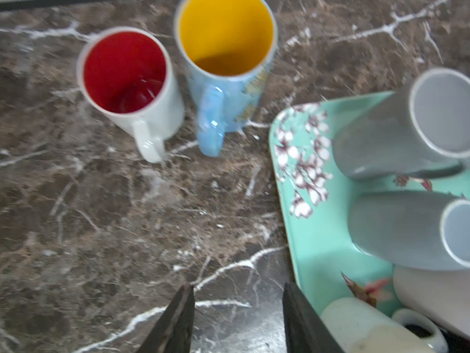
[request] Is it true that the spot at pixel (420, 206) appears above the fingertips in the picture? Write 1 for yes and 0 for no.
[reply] 1
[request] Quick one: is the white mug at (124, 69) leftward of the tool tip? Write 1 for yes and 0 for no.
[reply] 1
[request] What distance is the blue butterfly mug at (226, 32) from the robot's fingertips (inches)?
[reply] 8.6
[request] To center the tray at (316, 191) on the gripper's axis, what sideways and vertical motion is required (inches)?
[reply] 4.1 to the right / 1.8 down
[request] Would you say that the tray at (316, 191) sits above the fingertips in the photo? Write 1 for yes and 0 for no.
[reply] 1
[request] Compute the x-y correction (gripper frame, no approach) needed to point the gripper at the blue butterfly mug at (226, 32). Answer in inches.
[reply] 0.5 to the left / 4.8 up
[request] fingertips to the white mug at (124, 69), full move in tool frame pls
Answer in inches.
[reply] 5.0 to the left / 3.5 up / 7.5 forward
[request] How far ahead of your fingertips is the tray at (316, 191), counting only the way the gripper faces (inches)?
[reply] 6.7
